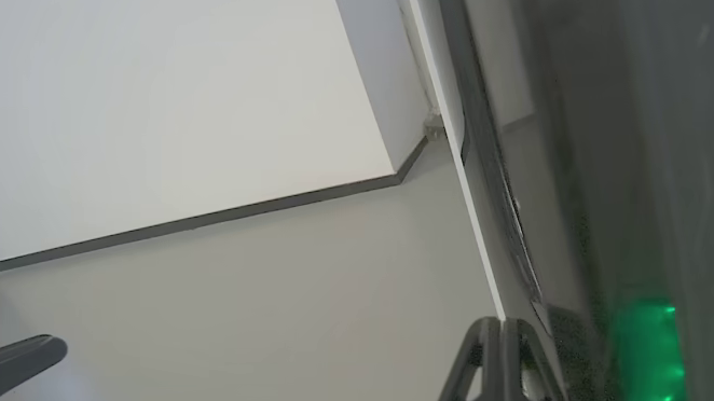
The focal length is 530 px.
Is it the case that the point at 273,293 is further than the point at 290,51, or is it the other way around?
the point at 290,51

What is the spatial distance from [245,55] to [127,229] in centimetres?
77.3

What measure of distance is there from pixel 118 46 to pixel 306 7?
1.904 ft

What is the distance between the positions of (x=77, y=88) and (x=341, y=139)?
0.830m

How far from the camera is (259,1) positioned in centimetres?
150.2

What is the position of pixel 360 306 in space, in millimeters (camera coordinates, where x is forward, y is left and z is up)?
(1059, -8, -212)

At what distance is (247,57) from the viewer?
1580mm

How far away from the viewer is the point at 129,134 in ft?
5.940

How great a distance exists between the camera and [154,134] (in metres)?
1.782

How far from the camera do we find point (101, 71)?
174.9 cm

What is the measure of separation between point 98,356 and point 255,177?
0.682m

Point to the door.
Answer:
[680,183]

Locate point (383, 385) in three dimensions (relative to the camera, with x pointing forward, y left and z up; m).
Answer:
(0.804, -0.039, -0.285)

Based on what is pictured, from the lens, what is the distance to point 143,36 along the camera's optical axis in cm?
164.4

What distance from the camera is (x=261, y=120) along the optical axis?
164.6 centimetres

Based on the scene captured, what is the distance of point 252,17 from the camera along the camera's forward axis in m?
1.529

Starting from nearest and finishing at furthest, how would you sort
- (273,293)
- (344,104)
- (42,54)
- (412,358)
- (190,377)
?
(412,358) → (190,377) → (273,293) → (344,104) → (42,54)
